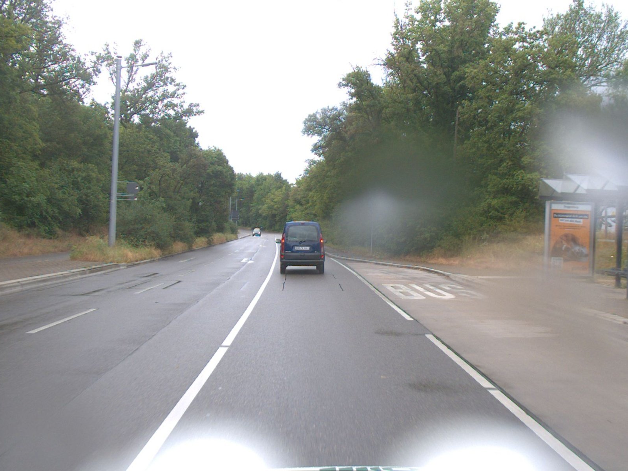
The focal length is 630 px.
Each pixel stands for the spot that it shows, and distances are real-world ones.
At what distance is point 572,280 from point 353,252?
22.0 meters

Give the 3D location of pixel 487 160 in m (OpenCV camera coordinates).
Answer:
(8.49, -3.52, 30.74)

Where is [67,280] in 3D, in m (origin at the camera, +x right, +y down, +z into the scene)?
(-7.38, 1.29, 19.26)

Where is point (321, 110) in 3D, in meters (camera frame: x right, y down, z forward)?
(0.52, -7.80, 41.48)

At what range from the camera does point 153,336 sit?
30.4ft

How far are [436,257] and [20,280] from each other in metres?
19.4

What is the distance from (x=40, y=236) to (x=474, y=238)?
79.8ft

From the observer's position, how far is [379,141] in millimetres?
37578

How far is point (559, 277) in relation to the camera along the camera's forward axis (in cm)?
1916

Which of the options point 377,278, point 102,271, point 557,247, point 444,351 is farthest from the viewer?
point 102,271

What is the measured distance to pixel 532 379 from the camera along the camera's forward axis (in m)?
6.69

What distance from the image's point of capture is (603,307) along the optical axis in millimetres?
11289

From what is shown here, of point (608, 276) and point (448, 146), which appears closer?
point (608, 276)

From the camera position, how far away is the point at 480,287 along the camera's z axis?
1772cm

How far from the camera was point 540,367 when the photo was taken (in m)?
7.29

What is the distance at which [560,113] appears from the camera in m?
29.1

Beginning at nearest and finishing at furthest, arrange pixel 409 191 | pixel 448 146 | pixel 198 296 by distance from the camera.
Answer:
1. pixel 198 296
2. pixel 409 191
3. pixel 448 146

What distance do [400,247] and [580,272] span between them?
1579 centimetres

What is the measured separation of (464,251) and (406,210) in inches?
203

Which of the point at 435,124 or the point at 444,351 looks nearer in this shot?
the point at 444,351

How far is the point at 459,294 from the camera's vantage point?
1547 centimetres

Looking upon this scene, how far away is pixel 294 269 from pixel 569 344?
17131 millimetres

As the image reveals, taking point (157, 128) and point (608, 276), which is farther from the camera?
point (157, 128)
